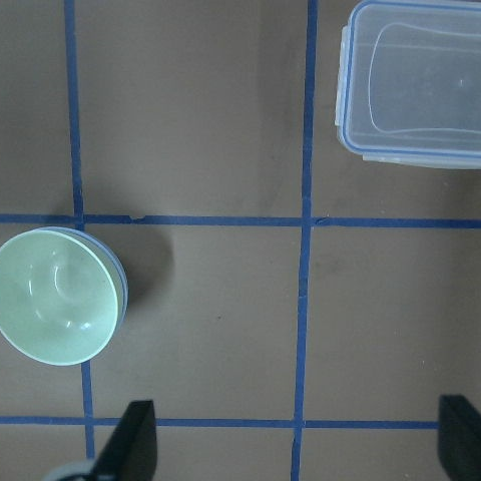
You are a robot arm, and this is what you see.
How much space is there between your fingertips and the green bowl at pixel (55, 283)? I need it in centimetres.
It's 41.2cm.
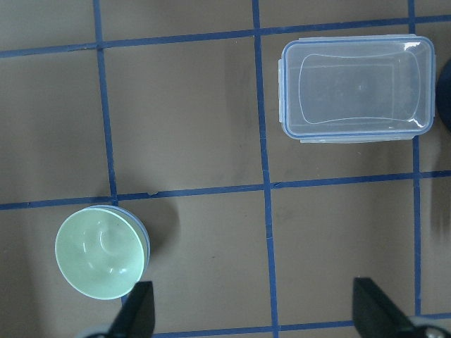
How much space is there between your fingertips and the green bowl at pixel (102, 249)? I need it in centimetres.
It's 42.1cm.
